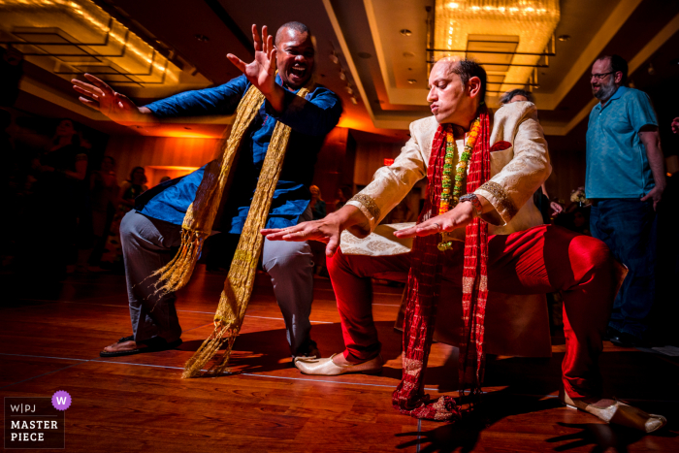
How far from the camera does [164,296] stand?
5.40 ft

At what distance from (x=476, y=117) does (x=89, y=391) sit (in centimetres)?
150

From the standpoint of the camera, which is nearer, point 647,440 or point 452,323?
point 647,440

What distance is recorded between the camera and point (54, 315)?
213 centimetres

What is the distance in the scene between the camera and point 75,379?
121 centimetres

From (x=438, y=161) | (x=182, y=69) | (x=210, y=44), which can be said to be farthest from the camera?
(x=182, y=69)

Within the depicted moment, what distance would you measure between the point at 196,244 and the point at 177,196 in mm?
252

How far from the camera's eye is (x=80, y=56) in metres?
7.27

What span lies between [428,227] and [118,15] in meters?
6.49

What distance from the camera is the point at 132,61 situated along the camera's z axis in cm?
750

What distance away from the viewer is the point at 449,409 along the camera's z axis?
3.62ft

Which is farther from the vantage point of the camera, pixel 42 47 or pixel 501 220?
pixel 42 47

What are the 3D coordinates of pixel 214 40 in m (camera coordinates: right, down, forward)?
(-1.91, -2.85, 6.06)

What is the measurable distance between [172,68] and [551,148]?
8.75 metres

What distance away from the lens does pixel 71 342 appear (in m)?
1.63

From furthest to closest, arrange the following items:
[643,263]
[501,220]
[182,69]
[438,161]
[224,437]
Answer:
1. [182,69]
2. [643,263]
3. [438,161]
4. [501,220]
5. [224,437]

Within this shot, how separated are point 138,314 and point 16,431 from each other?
2.53ft

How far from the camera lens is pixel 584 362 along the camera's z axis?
1158 millimetres

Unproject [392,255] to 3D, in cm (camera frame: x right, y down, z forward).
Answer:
(18, 10, 138)

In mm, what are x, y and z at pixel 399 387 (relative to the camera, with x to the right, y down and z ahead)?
(180, 486, 1195)

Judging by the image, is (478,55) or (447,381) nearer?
(447,381)

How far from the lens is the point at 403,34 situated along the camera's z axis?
20.3ft

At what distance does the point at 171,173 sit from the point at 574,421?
12.2 m
